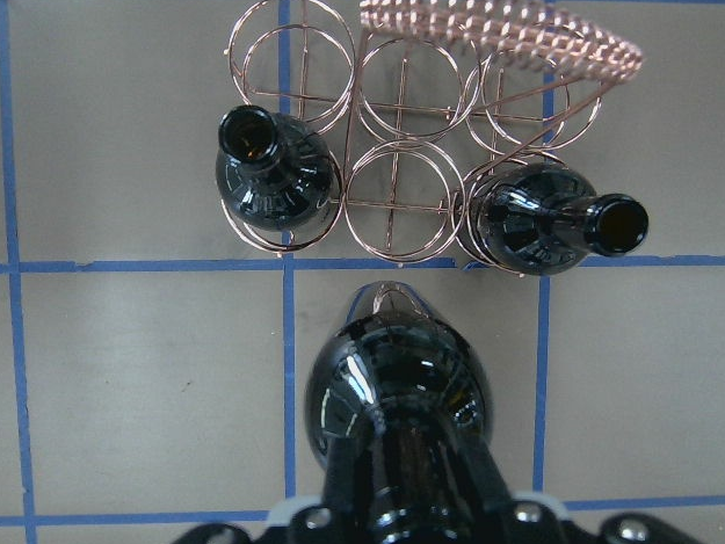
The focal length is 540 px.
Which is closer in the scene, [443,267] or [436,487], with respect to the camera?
[436,487]

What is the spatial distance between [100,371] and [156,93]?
0.256 m

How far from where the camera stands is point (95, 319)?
49.0 centimetres

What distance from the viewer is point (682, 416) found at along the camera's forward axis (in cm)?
51.4

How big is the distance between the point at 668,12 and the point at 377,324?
1.502 ft

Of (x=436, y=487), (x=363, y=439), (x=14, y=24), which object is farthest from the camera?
(x=14, y=24)

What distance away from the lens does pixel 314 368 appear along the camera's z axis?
0.209 m

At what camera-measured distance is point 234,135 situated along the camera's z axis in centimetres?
23.0

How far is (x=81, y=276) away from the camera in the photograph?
48.6cm

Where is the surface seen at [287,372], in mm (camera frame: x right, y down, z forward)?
(-70, 94, 499)

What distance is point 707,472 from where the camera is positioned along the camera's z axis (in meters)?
0.521

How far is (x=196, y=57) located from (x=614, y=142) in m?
0.382

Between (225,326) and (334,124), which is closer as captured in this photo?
(334,124)

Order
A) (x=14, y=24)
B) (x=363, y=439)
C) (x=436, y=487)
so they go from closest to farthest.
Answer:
(x=436, y=487)
(x=363, y=439)
(x=14, y=24)

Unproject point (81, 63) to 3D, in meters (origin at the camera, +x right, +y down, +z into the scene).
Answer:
(-0.244, -0.182, 0.468)

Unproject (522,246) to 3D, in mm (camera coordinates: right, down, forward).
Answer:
(98, -16, 327)

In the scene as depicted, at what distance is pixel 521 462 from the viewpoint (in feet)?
1.683

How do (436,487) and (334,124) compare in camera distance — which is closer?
(436,487)

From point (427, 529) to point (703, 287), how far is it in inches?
19.78

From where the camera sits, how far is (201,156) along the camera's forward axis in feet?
1.569

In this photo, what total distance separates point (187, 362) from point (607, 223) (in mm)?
388

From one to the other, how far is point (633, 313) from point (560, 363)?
84 mm

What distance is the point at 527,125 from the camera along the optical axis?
481 millimetres
